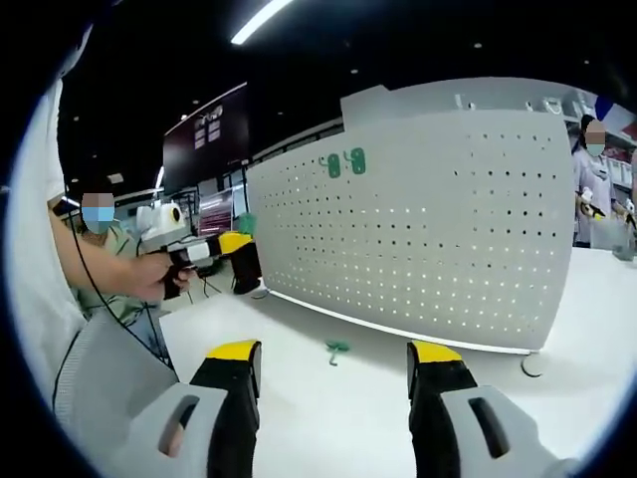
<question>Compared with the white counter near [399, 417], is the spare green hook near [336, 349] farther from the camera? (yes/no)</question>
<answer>yes</answer>
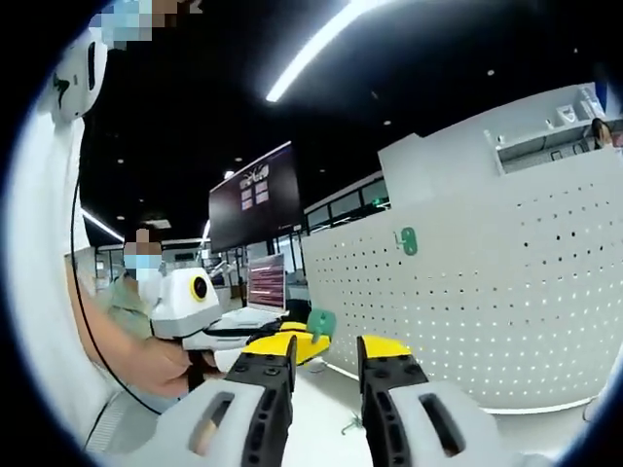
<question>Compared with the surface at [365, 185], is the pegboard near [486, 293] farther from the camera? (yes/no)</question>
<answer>no</answer>
